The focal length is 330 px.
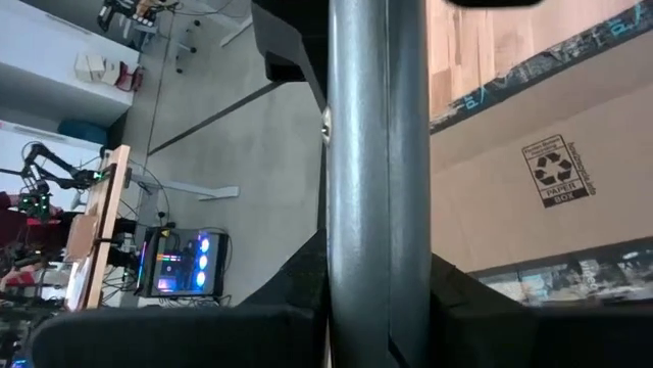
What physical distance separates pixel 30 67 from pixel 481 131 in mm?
5674

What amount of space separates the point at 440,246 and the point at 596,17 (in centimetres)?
30.0

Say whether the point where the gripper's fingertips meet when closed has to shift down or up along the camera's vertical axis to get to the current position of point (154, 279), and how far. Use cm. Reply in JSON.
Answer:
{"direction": "down", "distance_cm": 71.6}

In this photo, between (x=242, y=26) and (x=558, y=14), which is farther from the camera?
(x=242, y=26)

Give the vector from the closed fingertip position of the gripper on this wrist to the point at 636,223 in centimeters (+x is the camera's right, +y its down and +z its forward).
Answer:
(19.2, 0.5, 10.5)

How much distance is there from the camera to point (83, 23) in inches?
178.70

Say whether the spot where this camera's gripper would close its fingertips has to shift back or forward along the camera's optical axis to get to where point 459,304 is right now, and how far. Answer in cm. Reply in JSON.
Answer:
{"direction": "back", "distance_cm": 5.1}

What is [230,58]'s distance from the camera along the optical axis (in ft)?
10.480

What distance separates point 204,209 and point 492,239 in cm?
293.2

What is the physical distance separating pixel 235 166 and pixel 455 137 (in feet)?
7.961

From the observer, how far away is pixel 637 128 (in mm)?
226

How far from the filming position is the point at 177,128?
388.8 cm

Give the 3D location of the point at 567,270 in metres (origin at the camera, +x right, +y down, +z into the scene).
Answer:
(0.172, 0.060, 0.235)

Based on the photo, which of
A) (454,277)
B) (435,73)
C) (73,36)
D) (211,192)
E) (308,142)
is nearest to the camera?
(454,277)

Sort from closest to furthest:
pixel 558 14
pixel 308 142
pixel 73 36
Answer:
pixel 558 14 → pixel 308 142 → pixel 73 36

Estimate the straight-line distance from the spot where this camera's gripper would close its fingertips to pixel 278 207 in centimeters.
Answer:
206.3

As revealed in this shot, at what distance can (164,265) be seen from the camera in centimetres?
264.4

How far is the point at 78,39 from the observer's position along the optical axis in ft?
14.965

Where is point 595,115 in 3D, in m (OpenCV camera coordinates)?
(0.198, -0.053, 0.242)

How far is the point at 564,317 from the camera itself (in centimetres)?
3.5

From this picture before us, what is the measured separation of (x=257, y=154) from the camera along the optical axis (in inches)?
96.41

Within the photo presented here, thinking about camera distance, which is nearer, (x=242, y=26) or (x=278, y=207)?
(x=278, y=207)

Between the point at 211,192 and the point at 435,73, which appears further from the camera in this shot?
the point at 211,192

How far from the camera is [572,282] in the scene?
23.1cm

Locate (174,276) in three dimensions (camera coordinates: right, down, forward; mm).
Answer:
(-1228, 715, 2627)

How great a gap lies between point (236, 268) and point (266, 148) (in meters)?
0.885

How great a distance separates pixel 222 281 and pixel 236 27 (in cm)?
238.4
